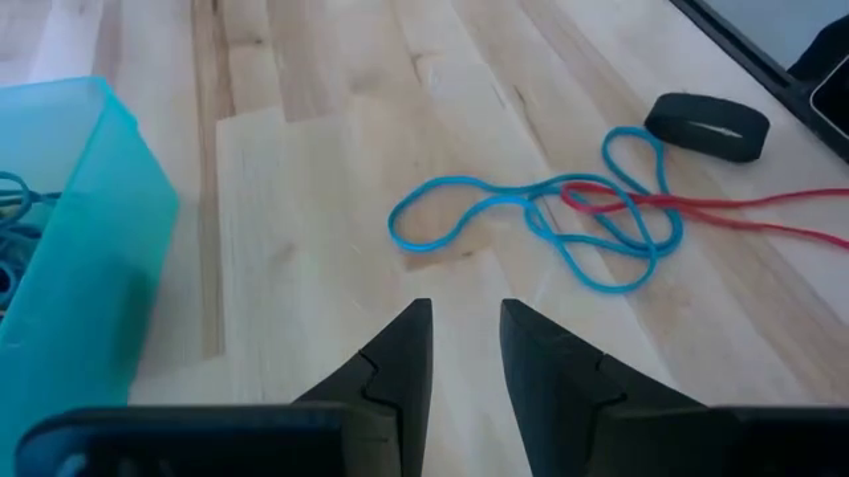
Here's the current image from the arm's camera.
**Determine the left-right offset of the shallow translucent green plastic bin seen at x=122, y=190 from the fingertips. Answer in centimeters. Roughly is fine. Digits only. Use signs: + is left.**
15

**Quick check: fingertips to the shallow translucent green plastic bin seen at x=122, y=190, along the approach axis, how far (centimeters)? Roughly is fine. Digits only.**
9

